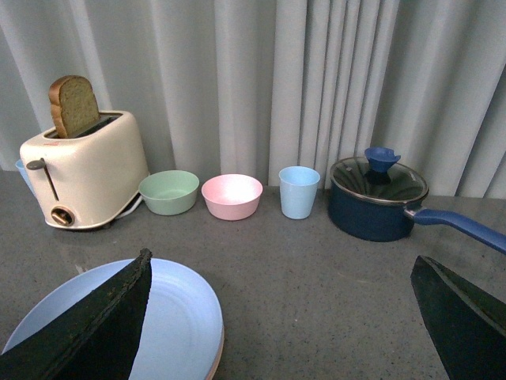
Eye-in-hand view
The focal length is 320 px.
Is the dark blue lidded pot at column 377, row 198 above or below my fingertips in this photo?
The dark blue lidded pot at column 377, row 198 appears above the fingertips in the photo.
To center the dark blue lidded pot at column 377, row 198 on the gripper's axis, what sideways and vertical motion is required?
Aligning the claw with the dark blue lidded pot at column 377, row 198 in the gripper's own frame takes 18.9 centimeters to the right and 18.7 centimeters down.
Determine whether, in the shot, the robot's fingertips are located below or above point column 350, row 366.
In the shot, the robot's fingertips are above point column 350, row 366.
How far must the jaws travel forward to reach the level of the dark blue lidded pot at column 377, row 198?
The fingertips would draw level with the dark blue lidded pot at column 377, row 198 after a forward move of 35.4 centimeters.
